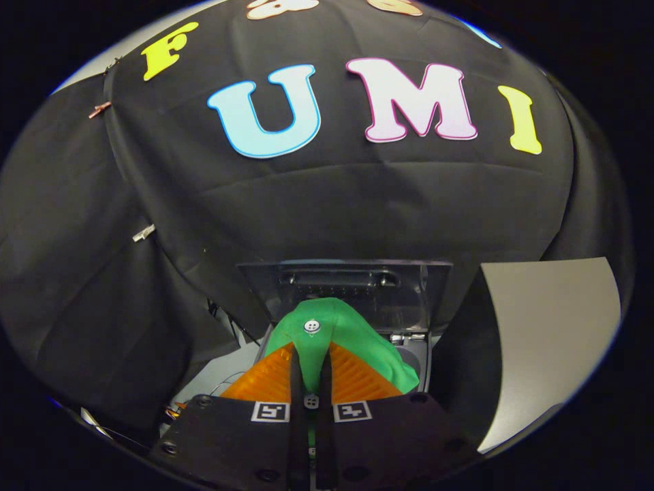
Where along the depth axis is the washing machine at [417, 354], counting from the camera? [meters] Maybe 0.369 m.
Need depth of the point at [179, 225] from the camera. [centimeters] Approximately 74.4 cm.
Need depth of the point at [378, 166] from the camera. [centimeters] About 59.2 cm from the camera.
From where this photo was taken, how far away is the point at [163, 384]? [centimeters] Somewhere near 70.2 cm.
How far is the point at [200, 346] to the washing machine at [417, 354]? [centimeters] I'd say 120.7 cm.
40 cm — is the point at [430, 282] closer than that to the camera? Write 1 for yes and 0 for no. 1
